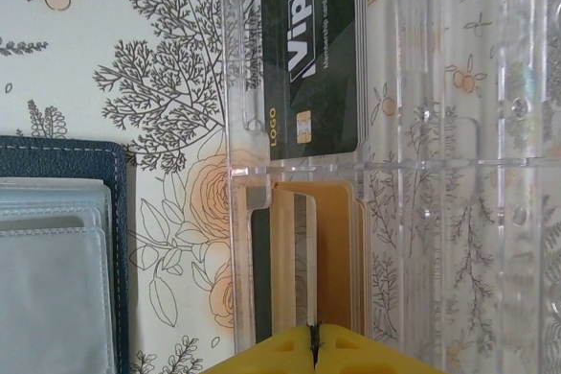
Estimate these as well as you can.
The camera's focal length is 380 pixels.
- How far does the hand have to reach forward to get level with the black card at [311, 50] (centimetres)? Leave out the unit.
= 6.7
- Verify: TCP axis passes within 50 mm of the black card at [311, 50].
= No.
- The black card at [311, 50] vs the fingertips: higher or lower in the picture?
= Higher.
